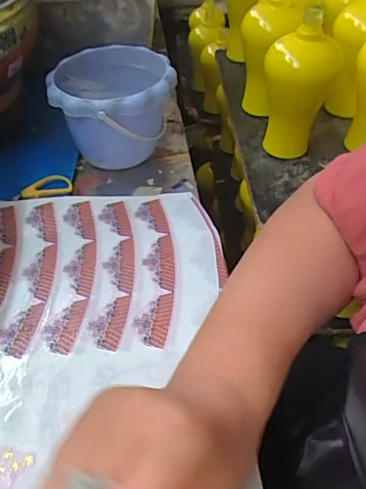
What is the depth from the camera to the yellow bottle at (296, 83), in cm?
67.3
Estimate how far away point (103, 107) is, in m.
0.54
